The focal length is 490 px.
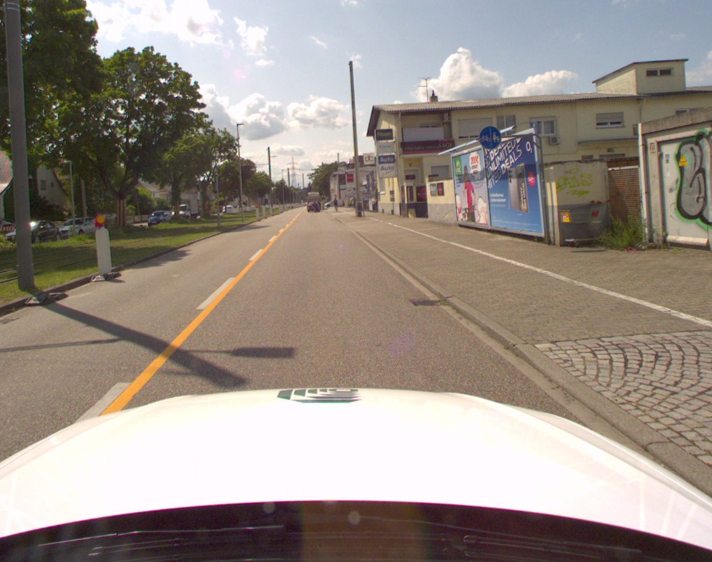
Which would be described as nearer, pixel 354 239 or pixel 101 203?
pixel 354 239

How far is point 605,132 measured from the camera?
3566cm

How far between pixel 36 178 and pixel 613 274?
5601 centimetres

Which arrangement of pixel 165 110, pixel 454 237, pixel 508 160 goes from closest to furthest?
1. pixel 508 160
2. pixel 454 237
3. pixel 165 110

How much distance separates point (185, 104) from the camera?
35.1m

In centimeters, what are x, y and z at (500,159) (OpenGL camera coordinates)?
(440, 375, -1537)

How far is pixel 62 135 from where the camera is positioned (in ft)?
105

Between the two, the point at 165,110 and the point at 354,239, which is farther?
the point at 165,110

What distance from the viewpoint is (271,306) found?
7.35 metres

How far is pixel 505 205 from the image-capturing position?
15591mm

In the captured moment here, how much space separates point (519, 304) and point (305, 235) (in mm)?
15280

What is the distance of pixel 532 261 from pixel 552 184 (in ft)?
11.1

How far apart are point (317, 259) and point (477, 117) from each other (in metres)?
25.1

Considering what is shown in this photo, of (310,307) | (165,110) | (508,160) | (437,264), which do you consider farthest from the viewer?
(165,110)

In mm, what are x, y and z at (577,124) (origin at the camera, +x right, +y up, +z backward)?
(15583, 11091, -35424)

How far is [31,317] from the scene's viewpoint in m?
7.52

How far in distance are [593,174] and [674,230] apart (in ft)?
8.19

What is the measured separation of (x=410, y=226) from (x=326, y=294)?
15.1m

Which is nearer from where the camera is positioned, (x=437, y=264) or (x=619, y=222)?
(x=437, y=264)

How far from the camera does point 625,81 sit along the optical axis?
121 ft

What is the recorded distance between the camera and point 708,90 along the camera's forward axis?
3526cm

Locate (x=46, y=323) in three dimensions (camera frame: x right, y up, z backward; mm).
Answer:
(-4445, -611, -6890)

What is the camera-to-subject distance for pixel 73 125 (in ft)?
102
